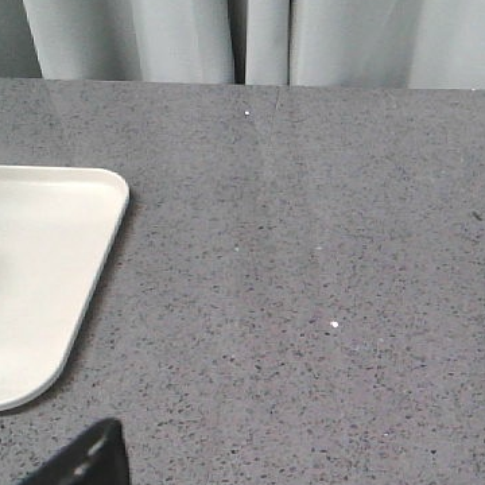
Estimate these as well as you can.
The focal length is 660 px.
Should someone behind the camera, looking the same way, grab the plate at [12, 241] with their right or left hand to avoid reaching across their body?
left

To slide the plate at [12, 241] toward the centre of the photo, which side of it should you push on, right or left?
left

